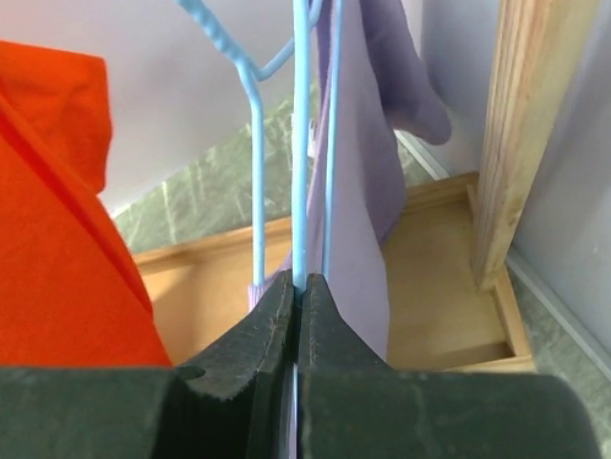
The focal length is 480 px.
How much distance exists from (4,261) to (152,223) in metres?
0.345

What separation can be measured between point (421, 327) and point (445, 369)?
0.054 m

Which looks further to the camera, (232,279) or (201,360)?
(232,279)

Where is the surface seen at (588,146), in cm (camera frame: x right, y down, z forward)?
(21.0, -6.2, 34.9)

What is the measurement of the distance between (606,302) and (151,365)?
19.63 inches

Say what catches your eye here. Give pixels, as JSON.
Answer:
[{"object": "pale-blue wire hanger", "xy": [301, 119]}]

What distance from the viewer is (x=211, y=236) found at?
2.140 ft

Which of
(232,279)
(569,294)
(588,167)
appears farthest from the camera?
(232,279)

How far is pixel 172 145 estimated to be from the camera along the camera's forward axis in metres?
0.732

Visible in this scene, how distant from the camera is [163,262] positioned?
2.236 ft

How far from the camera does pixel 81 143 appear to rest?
470mm

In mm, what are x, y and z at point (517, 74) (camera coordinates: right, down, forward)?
(88, -65, 196)

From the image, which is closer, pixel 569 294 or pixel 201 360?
pixel 201 360

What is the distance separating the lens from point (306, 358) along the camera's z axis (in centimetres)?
8.3

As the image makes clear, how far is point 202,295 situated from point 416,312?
292 mm

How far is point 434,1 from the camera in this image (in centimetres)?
44.3

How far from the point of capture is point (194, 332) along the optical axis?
2.159ft

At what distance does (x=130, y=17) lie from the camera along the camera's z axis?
54.9 cm
